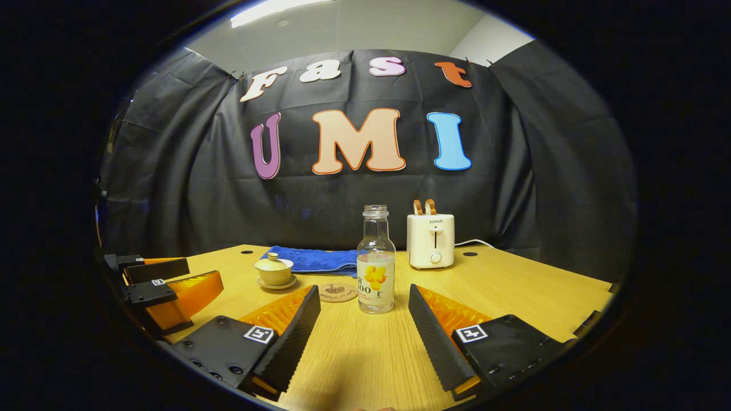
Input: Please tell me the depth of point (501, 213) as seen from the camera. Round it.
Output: 62 centimeters
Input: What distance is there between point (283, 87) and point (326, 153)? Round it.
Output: 59 centimeters
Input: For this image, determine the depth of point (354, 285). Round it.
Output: 39 centimeters
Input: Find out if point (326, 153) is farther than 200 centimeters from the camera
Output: No
